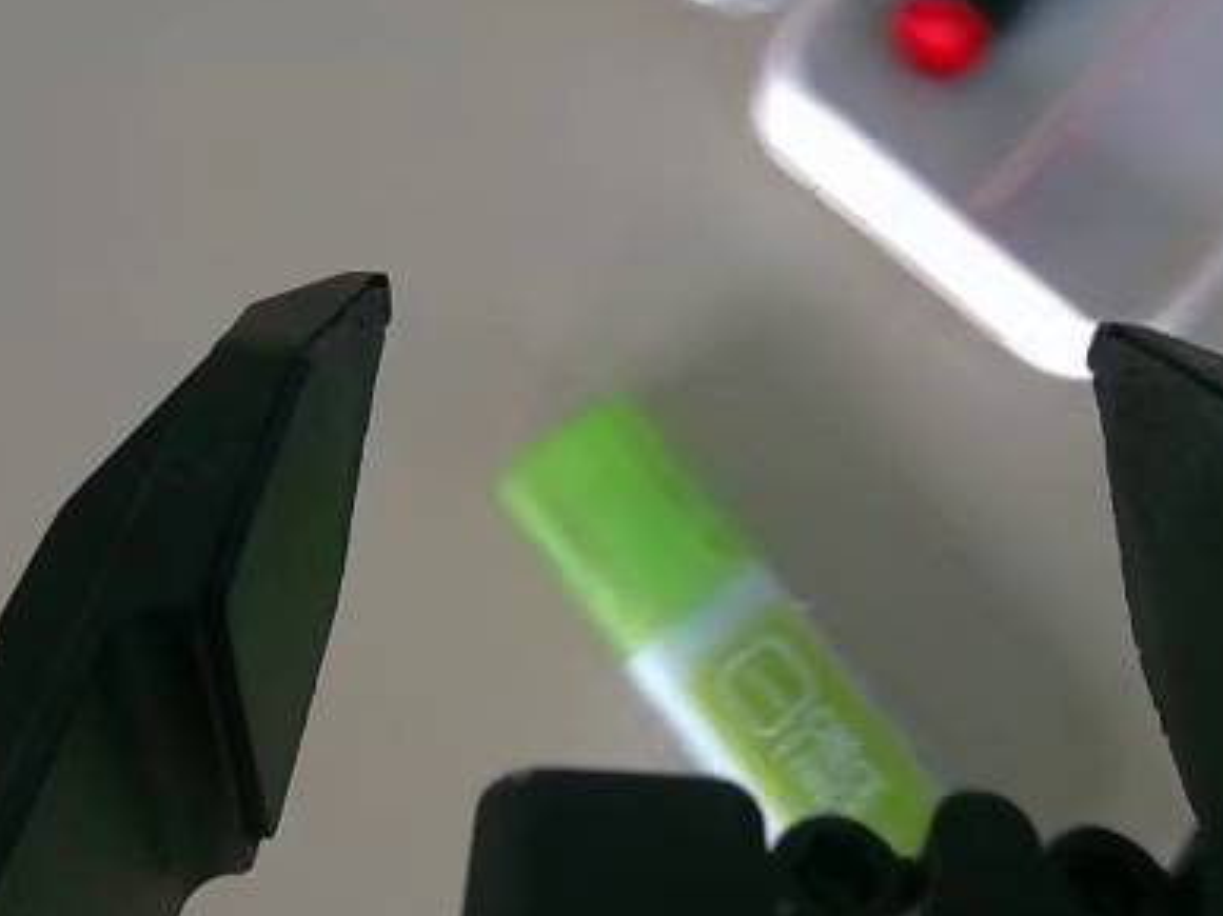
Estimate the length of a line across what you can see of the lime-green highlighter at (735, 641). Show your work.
Physical span ≈ 2.5 cm
Opposite edges: (655, 703), (793, 597)
Apparent span = √((793 - 655)² + (703 - 597)²) = 174 px
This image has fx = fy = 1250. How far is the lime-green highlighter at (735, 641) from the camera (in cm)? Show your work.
Distance from the camera = focal length × physical span / apparent span = 1250 × 2.5 / 174 = 18.0 cm
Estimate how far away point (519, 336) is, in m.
0.204
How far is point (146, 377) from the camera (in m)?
0.197
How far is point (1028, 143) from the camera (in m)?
0.221
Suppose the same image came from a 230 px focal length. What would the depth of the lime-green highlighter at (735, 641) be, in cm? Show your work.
Distance from the camera = focal length × physical span / apparent span = 230 × 2.5 / 174 = 3.3 cm
